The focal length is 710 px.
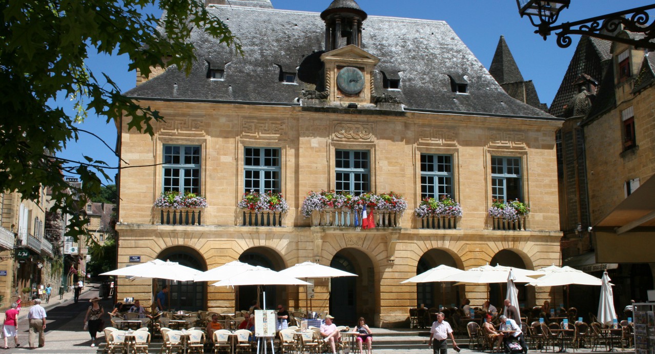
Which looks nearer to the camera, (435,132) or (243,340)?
(243,340)

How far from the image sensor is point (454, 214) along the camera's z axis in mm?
22094

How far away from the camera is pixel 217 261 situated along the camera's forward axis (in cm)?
2061

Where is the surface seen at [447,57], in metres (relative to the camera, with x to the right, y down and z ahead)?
(4.32, -4.30, 25.53)

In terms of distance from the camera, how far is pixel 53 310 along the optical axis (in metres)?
32.2

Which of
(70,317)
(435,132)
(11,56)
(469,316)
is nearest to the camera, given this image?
(11,56)

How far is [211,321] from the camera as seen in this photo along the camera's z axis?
1645 cm

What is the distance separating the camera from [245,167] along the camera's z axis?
70.0ft

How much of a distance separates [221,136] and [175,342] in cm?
749

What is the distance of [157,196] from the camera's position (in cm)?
2050

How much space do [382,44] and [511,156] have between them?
6111 millimetres

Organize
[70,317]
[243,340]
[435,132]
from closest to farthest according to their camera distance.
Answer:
[243,340]
[435,132]
[70,317]

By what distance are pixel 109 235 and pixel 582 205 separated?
3599 cm

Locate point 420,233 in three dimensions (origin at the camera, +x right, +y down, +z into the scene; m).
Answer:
(2.87, 1.75, 21.91)

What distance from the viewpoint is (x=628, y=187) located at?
2359 cm

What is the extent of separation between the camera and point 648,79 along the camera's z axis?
73.2 feet

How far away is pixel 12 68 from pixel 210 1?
2446cm

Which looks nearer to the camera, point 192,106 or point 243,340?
point 243,340

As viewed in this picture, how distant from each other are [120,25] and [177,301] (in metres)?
16.2

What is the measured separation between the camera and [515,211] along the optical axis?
22.5 metres

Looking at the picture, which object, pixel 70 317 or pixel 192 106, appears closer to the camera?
pixel 192 106

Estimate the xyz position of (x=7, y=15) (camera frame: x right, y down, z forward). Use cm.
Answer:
(-239, -121, 529)

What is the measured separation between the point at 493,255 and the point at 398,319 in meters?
3.76
